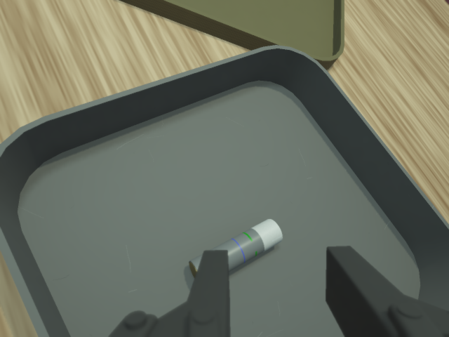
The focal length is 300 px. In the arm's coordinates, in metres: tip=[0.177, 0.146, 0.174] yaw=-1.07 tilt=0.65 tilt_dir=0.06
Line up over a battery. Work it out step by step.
Battery: at (246, 245)
Where the gripper would land if it went straight down: (210, 286)
Gap right in the image ≈ 0.020 m
Gap up in the image ≈ 0.024 m
Image right, in the arm's axes = (cos(yaw), sin(yaw)) = (cos(-1.07), sin(-1.07)) = (0.480, -0.877)
Image up, in the arm's axes = (-sin(yaw), cos(yaw)) = (0.877, 0.480)
Move = gap right × image right + gap up × image up = 0.020 × (0.480, -0.877) + 0.024 × (0.877, 0.480) = (0.031, -0.006) m
Target = tip + move = (0.177, 0.146) + (0.031, -0.006) = (0.208, 0.140) m
Distance to move = √(0.031² + (-0.006)²) = 0.032 m
Lined up to begin with (within 0.02 m)? 0.032 ≥ 0.02, so no
